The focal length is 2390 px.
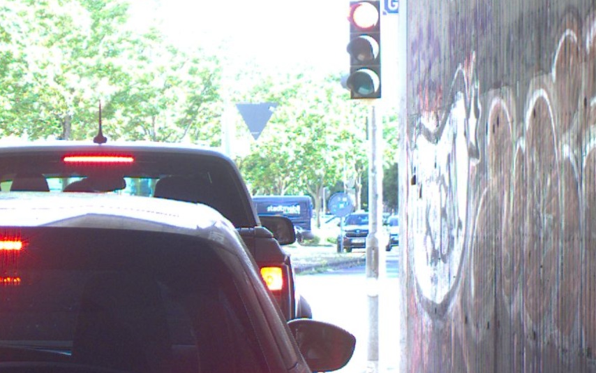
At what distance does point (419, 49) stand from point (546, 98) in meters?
4.68

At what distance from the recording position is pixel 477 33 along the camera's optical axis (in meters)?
13.4

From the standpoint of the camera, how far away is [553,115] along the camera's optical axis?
1091cm

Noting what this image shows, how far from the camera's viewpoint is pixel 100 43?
69.4m

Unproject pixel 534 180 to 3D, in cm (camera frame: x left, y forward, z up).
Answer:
(-113, 1151, 3)

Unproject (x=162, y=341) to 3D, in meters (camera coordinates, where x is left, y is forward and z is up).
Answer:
(0.26, 4.54, -0.29)

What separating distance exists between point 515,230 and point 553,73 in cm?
127

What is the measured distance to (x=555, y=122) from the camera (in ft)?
35.8

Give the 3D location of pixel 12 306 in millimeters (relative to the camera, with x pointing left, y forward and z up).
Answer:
(573, 4780, -240)

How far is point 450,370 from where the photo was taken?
47.0 ft

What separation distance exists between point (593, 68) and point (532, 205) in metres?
1.60

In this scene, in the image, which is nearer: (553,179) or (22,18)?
(553,179)

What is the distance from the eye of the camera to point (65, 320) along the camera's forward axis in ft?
15.7

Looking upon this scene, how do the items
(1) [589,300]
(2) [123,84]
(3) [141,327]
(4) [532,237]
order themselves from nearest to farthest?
(3) [141,327] < (1) [589,300] < (4) [532,237] < (2) [123,84]

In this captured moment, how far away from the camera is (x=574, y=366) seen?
10.4m

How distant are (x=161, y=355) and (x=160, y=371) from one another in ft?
0.26

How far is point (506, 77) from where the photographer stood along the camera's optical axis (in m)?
12.3

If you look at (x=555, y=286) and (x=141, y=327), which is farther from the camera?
(x=555, y=286)

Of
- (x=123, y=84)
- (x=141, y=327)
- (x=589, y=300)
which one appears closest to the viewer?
(x=141, y=327)

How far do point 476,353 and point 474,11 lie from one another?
1.91 meters

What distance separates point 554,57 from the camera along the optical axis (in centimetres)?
1091

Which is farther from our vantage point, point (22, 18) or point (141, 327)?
point (22, 18)

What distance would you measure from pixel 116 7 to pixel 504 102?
65.8 meters
